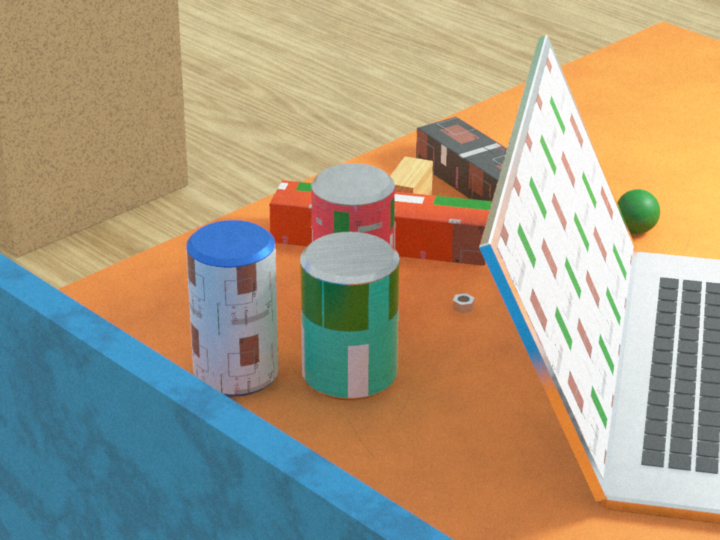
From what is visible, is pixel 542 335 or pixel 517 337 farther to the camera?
pixel 517 337

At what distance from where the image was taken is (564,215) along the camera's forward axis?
130.1cm

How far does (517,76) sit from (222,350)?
234.1 centimetres

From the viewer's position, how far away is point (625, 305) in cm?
139.7

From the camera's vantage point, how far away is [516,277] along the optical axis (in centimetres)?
114.6

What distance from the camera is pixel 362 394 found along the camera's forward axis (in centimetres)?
131.4

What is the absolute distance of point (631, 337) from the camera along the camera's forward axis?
1.375 m

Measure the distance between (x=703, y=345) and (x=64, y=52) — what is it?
169.2 centimetres

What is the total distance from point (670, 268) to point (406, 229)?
0.741 feet

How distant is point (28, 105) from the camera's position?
2.810 metres

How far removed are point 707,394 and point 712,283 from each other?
0.540 feet

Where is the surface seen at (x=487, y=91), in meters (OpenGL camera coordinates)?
(0.256, 0.360, -3.491)

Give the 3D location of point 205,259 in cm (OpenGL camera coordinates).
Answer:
(-11.3, 0.8, -126.5)

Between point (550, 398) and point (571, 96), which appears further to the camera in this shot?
point (571, 96)

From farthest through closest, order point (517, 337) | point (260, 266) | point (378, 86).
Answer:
point (378, 86) > point (517, 337) > point (260, 266)

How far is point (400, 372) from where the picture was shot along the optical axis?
4.437 ft

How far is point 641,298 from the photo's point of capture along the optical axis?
1424mm

